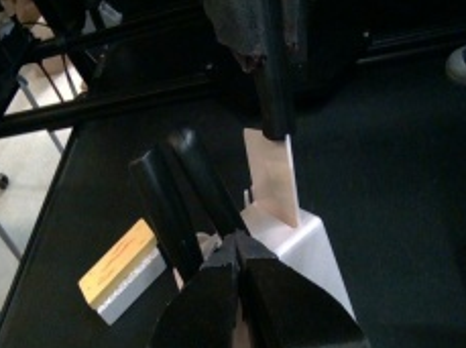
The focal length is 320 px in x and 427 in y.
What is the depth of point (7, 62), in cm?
52.8
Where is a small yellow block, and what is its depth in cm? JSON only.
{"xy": [100, 281], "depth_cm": 27.6}
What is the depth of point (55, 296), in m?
0.323
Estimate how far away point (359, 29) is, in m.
0.380
